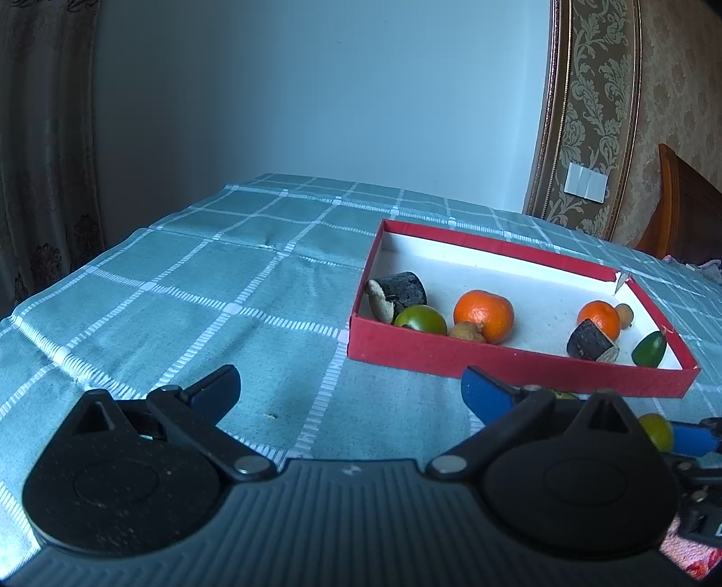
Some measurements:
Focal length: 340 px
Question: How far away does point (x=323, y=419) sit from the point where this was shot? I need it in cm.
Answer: approximately 16.9 centimeters

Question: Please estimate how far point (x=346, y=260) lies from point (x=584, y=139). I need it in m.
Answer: approximately 0.861 meters

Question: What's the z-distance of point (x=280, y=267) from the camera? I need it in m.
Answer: approximately 0.309 meters

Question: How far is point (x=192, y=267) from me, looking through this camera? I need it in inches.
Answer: approximately 11.5 inches

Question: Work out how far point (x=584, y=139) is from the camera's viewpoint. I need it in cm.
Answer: approximately 71.6 centimeters

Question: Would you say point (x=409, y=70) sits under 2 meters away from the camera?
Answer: yep

